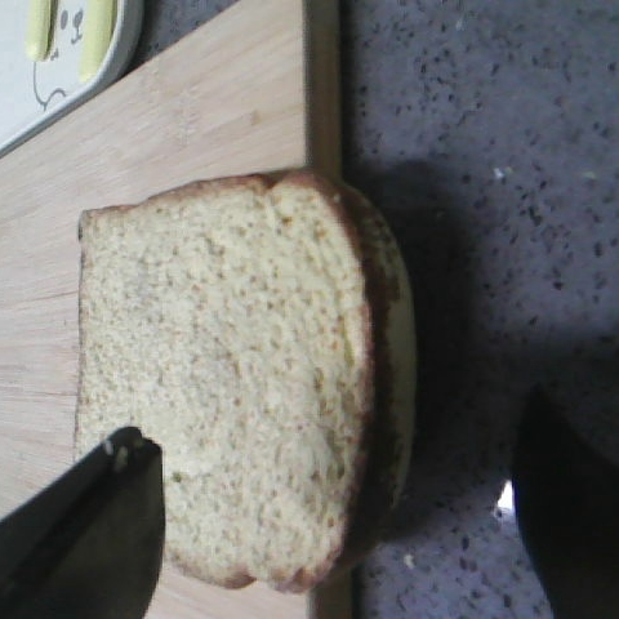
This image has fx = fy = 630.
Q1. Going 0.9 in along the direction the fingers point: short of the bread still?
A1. Yes.

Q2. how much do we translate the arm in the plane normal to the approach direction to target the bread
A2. Left 0.9 in / up 0.1 in.

